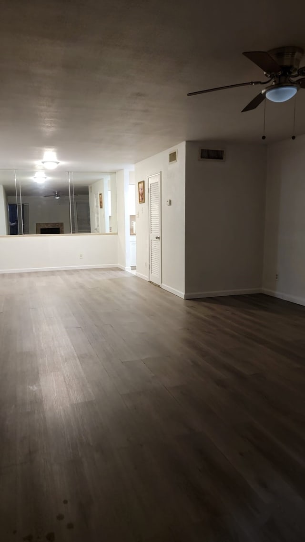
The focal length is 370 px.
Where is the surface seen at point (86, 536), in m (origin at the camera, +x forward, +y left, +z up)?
(1.47, 0.26, -1.06)

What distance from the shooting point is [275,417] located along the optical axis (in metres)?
2.35

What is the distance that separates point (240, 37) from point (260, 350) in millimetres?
2555

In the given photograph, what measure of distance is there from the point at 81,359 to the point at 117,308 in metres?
1.88

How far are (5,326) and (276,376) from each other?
310 cm

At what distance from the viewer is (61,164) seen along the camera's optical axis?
7.47m

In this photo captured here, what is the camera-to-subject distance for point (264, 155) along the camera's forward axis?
5.81 metres

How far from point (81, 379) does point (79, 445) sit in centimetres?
85

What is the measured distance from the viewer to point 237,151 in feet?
18.6

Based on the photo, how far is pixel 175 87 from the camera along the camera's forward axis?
10.1ft

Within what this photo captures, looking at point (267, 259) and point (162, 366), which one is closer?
point (162, 366)

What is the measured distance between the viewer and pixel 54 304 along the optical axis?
5.46 m

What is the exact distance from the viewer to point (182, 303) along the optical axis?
545 cm

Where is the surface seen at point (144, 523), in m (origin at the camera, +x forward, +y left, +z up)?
(1.53, 0.03, -1.05)

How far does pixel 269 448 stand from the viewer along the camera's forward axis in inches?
80.2

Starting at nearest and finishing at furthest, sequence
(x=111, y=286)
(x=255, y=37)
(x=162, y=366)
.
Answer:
1. (x=255, y=37)
2. (x=162, y=366)
3. (x=111, y=286)

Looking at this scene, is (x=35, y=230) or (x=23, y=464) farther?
(x=35, y=230)

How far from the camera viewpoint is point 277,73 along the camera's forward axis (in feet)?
7.98

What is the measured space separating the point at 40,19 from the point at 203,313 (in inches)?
145

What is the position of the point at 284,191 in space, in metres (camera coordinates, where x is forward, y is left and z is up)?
(5.52, -1.98, 1.20)

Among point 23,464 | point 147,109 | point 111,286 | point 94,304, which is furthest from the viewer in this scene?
point 111,286

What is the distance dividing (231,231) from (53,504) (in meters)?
4.79
